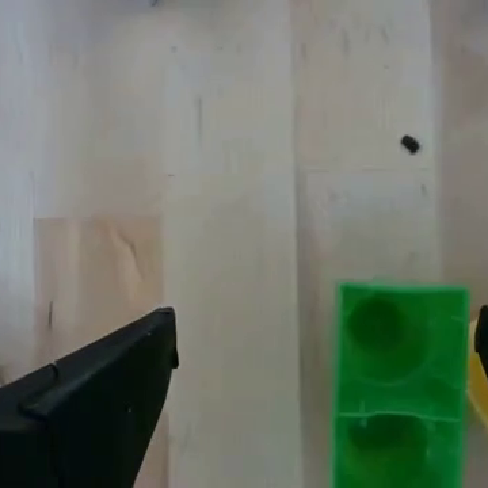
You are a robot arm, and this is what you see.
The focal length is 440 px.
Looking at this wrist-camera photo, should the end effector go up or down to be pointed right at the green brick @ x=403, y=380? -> Go down.
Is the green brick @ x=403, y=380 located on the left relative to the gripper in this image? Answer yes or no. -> no
